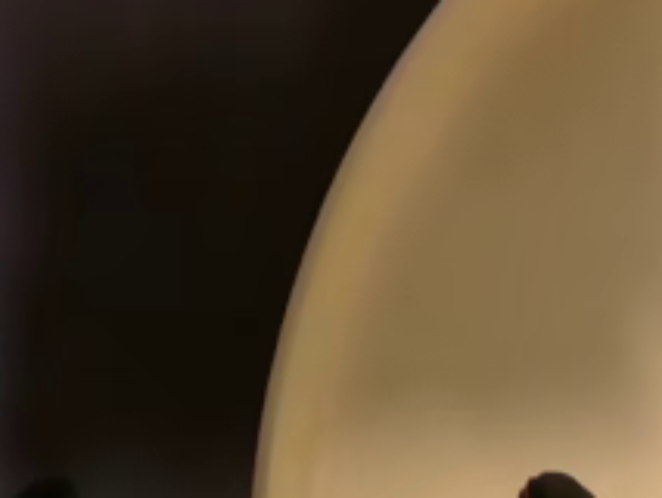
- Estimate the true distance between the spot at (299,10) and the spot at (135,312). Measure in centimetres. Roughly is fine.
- I'd say 4 centimetres.
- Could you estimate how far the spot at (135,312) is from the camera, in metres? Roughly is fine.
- It's 0.12 metres away.
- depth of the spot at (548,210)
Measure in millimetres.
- The depth is 119 millimetres.
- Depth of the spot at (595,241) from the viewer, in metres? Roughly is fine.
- Depth: 0.12 metres.
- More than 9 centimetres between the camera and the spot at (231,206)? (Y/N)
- Y
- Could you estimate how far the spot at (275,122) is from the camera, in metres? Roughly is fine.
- I'd say 0.12 metres.
